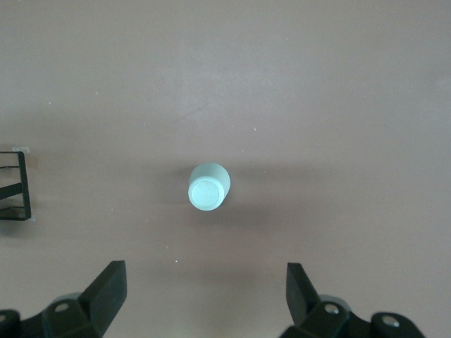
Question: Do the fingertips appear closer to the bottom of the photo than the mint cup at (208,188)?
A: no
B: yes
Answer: B

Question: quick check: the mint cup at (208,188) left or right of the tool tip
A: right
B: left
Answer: B

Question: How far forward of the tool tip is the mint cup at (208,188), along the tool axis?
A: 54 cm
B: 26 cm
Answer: B

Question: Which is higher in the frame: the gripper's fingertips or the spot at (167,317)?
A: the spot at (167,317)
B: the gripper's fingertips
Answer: B

